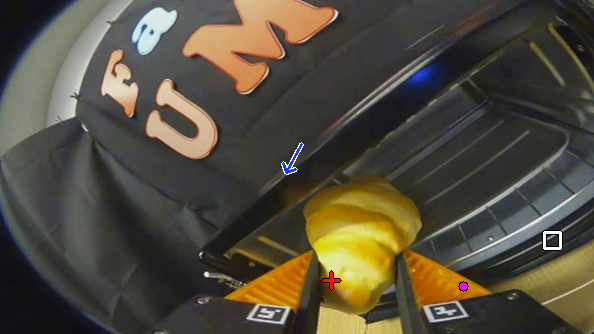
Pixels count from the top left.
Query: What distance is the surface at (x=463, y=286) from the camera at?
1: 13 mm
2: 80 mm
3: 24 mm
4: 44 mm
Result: 2
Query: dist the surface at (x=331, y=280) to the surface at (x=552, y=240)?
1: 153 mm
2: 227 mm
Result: 1
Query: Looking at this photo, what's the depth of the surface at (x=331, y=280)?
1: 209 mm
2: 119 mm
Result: 2
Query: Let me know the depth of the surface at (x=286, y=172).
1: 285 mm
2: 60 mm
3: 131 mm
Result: 3
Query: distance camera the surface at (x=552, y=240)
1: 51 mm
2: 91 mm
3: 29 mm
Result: 2
